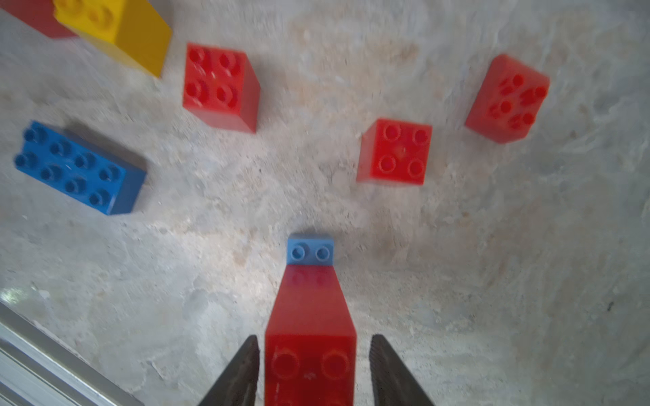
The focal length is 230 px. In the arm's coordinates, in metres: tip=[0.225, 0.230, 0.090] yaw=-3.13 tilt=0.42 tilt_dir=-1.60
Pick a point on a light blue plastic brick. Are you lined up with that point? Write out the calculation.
Light blue plastic brick: at (310, 250)
Going straight down, the gripper lands at: (317, 343)
Error right in the image: about -0.003 m
Error up in the image: about 0.025 m
Image right, in the arm's axes = (cos(yaw), sin(yaw)) = (cos(-3.13), sin(-3.13)) = (-1.000, -0.012)
Image up, in the arm's axes = (-sin(yaw), cos(yaw)) = (0.012, -1.000)
Move = error right * image right + error up * image up = -0.003 * (-1.000, -0.012) + 0.025 * (0.012, -1.000) = (0.003, -0.025) m
Target = tip + move = (0.225, 0.230) + (0.003, -0.025) = (0.228, 0.205) m
Length of the move = sqrt(0.003^2 + (-0.025)^2) = 0.025 m
Lined up (within 0.02 m)? 0.025 >= 0.02, so no
